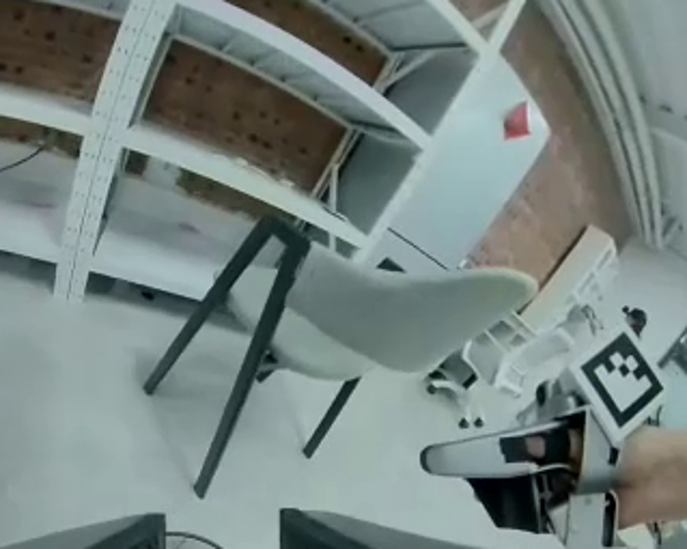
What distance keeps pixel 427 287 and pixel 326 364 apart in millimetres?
261

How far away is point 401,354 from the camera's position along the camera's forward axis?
0.56 meters

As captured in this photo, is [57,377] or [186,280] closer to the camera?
[57,377]

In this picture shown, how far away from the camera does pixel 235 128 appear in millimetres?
1477

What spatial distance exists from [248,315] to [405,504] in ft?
3.17

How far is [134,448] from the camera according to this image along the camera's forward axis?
0.57m

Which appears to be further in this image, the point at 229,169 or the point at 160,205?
the point at 160,205

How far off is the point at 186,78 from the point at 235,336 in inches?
45.49

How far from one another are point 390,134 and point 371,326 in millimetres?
1076

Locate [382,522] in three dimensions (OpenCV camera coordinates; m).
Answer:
(0.180, 0.770, 0.891)

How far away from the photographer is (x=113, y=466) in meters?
0.50

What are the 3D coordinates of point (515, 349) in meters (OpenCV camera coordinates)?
(1.040, 0.394, 1.946)

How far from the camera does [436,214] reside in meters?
1.43

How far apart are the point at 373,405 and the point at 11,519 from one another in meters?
1.45

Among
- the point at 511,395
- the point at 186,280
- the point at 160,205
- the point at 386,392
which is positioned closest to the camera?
the point at 186,280

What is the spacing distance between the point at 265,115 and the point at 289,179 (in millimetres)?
340

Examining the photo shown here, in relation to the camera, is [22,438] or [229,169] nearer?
[22,438]

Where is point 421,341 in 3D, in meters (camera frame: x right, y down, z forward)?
(0.129, 0.104, 0.546)

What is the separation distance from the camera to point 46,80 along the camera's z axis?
0.96 m

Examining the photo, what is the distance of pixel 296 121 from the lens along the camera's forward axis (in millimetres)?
1599

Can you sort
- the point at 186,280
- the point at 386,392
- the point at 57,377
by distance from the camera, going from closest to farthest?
the point at 57,377 → the point at 186,280 → the point at 386,392

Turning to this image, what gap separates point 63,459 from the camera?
16.92 inches

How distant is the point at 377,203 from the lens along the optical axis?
1.34 meters
